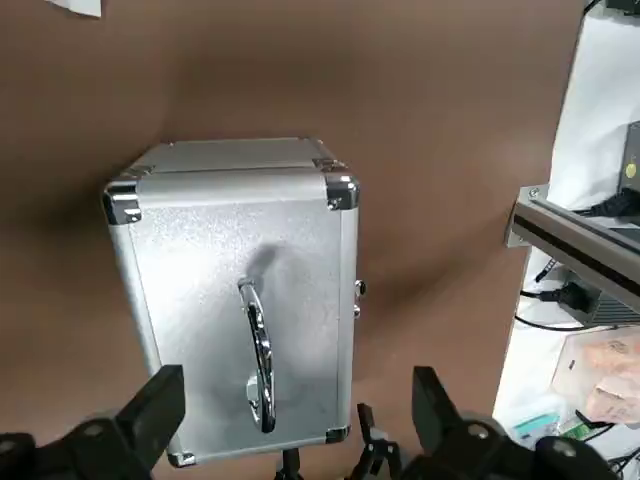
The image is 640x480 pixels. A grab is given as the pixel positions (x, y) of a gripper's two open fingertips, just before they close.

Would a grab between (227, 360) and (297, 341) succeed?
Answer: Yes

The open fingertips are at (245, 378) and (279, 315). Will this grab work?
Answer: No

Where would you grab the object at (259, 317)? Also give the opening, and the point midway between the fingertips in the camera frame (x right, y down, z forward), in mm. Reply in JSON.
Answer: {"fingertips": [[238, 355], [286, 348]], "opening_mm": 32, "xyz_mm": [-40, 73, 264]}

